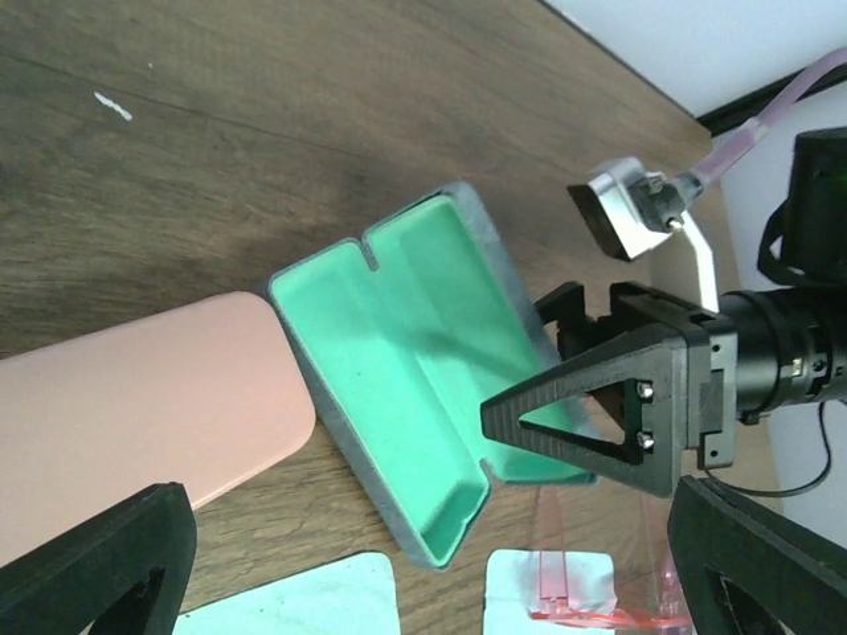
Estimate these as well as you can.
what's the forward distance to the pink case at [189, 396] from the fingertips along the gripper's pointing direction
About 0.083m.
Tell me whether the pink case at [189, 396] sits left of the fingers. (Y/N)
Y.
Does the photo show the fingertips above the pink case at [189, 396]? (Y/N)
N.
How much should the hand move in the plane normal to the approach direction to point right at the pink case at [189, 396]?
Left by 0.085m / down by 0.029m.
